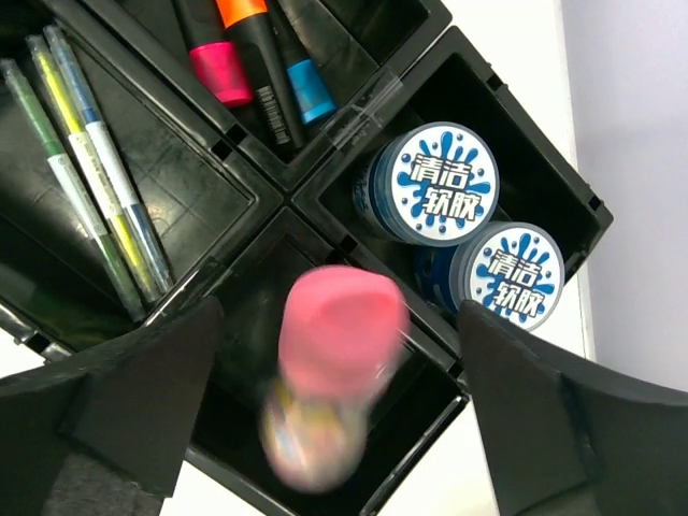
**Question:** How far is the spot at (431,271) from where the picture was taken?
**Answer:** 26.1cm

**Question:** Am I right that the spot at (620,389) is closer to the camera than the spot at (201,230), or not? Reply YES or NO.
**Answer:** YES

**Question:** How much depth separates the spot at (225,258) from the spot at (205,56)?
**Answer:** 4.4cm

